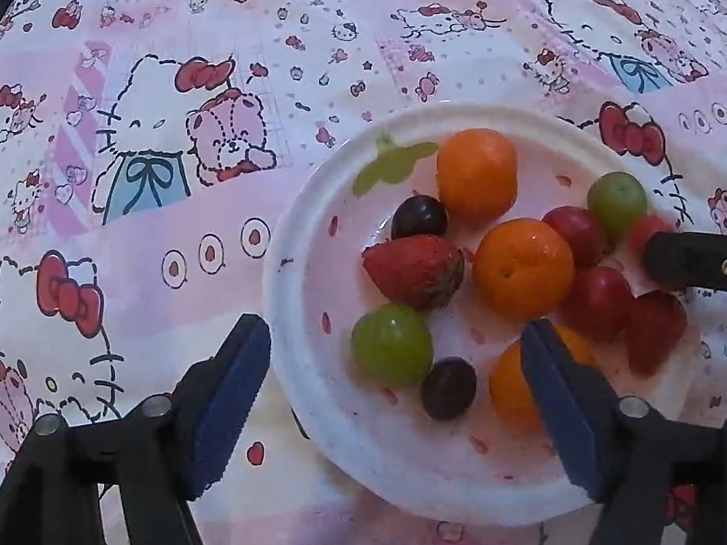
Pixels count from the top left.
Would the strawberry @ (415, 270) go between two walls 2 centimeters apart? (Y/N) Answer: N
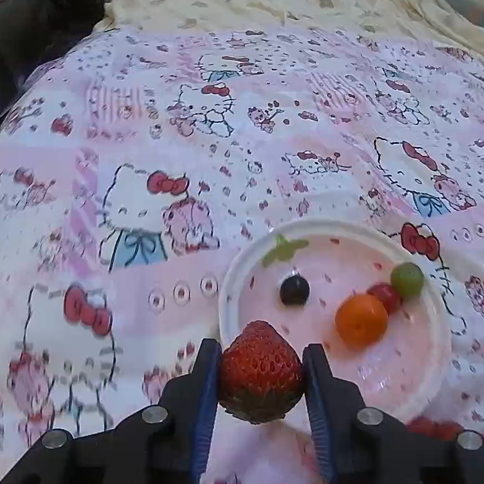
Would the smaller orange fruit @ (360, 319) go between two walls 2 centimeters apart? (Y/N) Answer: N
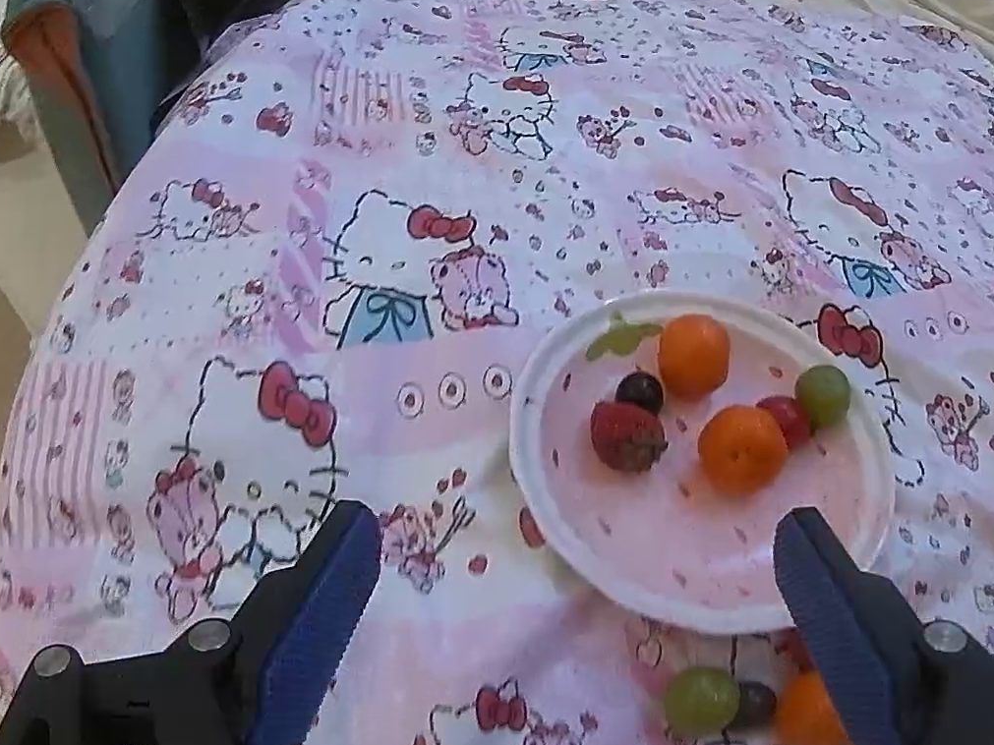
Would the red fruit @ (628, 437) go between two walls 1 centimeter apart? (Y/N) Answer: N
